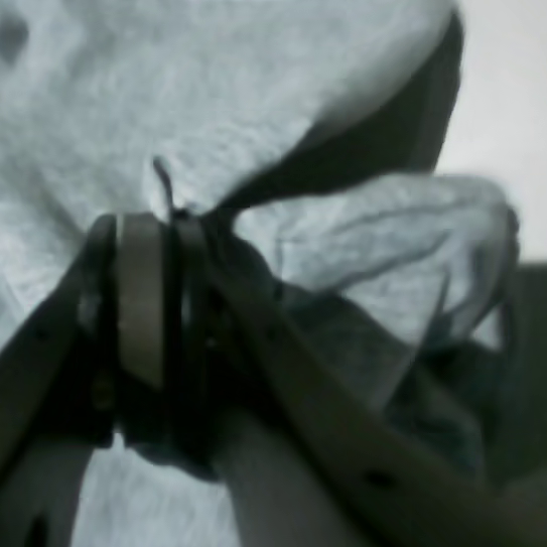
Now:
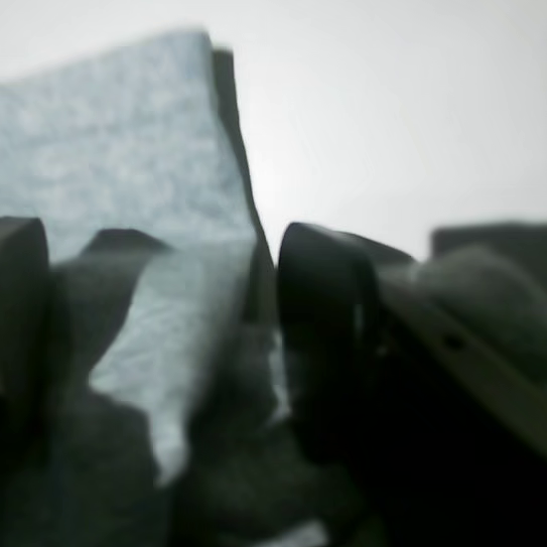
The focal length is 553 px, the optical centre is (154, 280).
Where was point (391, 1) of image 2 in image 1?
[482, 61]
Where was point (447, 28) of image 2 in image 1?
[517, 90]
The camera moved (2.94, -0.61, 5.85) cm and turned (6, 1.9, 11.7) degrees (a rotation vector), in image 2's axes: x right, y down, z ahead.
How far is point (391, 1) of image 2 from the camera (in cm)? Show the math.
In image 1: (482, 61)
Lens distortion: small
With the camera's turn undone = (482, 61) rotated by (-6, -1.9, -11.7) degrees = (403, 73)
Parallax in y = 73 - 1 = 72 px
Pixels from centre = 73 - 280 = -207 px
Depth = (focal length · move down - pixels from centre · move ahead) / parallax = (553 · (-0.61) - (-207) · 5.85) / 72 = (-337.33 - (-1210.95)) / 72 = 873.62 / 72 = 12.1 cm
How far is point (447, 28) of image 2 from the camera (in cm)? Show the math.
In image 1: (517, 90)
Lens distortion: small
With the camera's turn undone = (517, 90) rotated by (-6, -1.9, -11.7) degrees = (442, 92)
Parallax in y = 92 - 28 = 64 px
Pixels from centre = 92 - 280 = -188 px
Depth = (focal length · move down - pixels from centre · move ahead) / parallax = (553 · (-0.61) - (-188) · 5.85) / 64 = (-337.33 - (-1099.8)) / 64 = 762.47 / 64 = 11.9 cm
